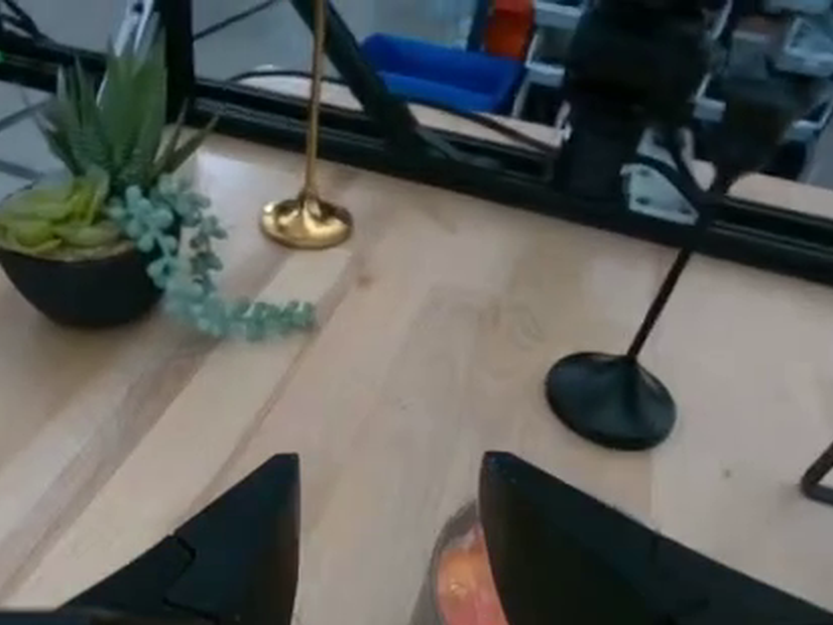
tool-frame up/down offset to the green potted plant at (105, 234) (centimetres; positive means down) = -0.5
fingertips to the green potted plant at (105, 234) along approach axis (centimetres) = 23.4
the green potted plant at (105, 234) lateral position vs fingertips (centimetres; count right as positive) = -12.1
